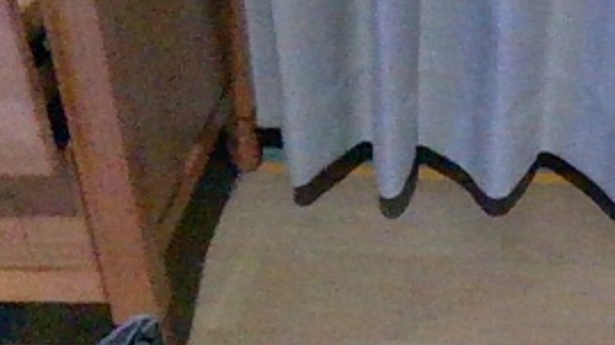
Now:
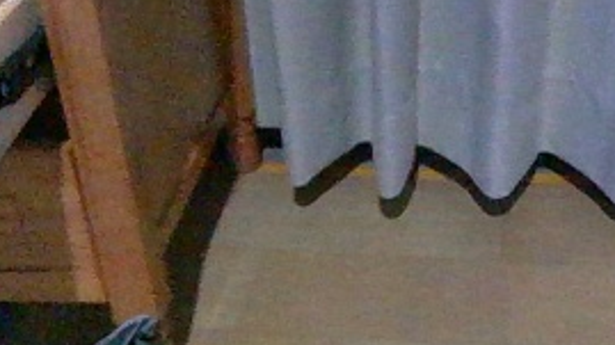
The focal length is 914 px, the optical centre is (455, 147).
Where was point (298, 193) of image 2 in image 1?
[298, 193]
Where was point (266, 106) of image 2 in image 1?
[266, 105]
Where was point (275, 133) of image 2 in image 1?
[275, 133]
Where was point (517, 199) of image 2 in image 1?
[518, 200]
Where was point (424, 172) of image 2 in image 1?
[424, 172]
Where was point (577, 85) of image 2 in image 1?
[577, 85]
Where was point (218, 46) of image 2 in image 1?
[218, 47]
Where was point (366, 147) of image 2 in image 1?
[367, 147]
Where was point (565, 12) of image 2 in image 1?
[566, 12]
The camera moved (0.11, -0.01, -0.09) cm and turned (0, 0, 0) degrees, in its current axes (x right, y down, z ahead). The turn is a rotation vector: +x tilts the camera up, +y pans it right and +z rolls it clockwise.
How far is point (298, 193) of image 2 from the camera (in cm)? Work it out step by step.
Same point in image 1: (298, 193)
Lens distortion: small
Corrected for the turn = (298, 193) rotated by (0, 0, 0) degrees = (298, 193)
Shift in x = 298 - 298 = 0 px, too small to triangulate
Estimated depth ≈ 106.0 cm
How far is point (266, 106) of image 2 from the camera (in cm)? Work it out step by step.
Same point in image 1: (266, 105)
Lens distortion: small
Corrected for the turn = (266, 105) rotated by (0, 0, 0) degrees = (266, 105)
Shift in y = 105 - 106 = -1 px, too small to triangulate
Estimated depth ≈ 103.0 cm
